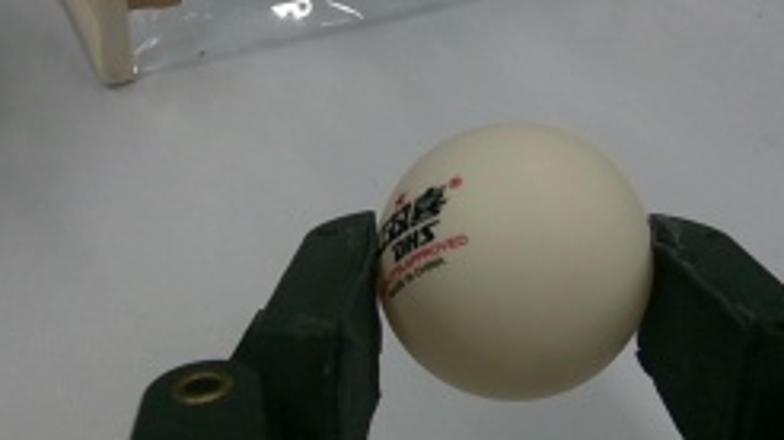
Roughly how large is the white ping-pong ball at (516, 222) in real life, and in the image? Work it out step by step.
Actual size ≈ 3.1 cm
Opposite edges: (516, 125), (516, 396)
Size in pixels = 396 − 125 = 271 px
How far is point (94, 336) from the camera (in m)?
0.186
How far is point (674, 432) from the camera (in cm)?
19.6
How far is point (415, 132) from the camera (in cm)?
24.8
